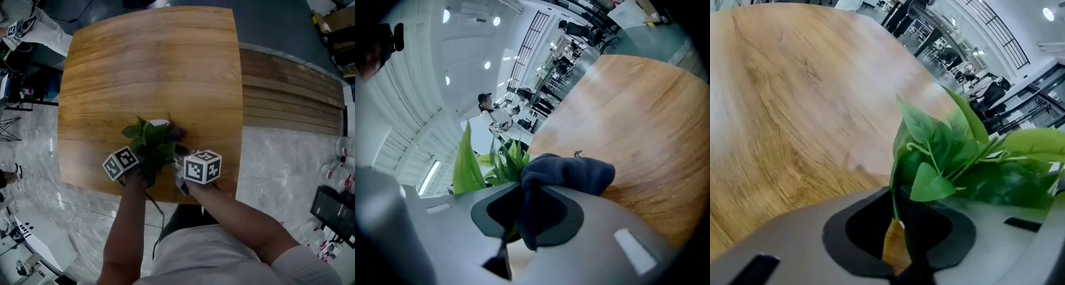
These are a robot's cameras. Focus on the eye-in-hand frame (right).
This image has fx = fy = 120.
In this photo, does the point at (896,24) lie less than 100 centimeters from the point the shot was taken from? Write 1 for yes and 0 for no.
0
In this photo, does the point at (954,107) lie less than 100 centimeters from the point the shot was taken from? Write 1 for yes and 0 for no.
1
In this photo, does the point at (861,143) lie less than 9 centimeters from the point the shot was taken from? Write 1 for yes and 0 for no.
0
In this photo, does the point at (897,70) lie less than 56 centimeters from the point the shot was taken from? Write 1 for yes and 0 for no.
1
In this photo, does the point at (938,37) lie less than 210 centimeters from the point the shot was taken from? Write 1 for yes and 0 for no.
1
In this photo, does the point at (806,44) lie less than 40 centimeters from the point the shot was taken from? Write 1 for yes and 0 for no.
1
